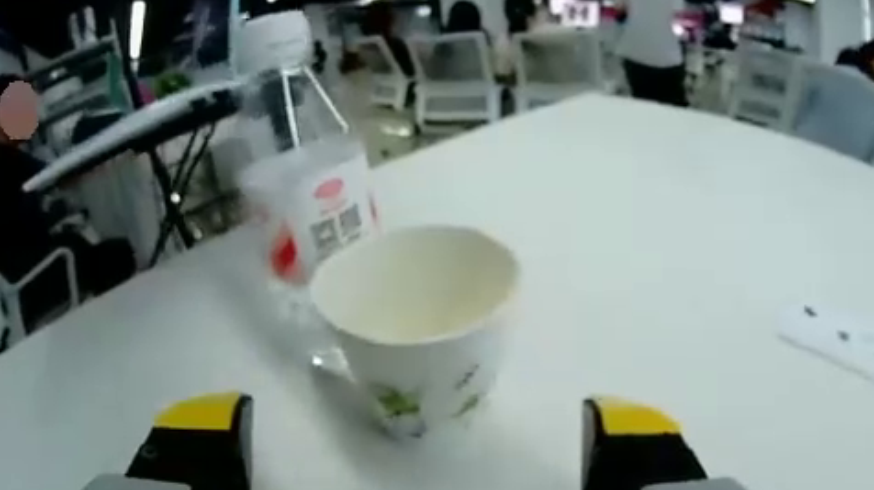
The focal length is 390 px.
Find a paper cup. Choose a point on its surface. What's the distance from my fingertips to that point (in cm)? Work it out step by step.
Where the fingertips would meet: pixel (443, 389), depth ≈ 12.8 cm
Paper cup: pixel (415, 298), depth ≈ 16.2 cm
Forward = object depth - fingertip depth = 16.2 - 12.8 = 3.4 cm
Right of the fingertips ≈ -0.9 cm
Down from the fingertips ≈ -2.7 cm
Straight-line distance = √(forward² + right² + down²) = √(3.4² + (-0.9)² + (-2.7)²) = 4.4 cm
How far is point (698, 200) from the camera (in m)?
0.308
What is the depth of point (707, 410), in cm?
13.4
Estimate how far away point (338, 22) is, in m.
4.599
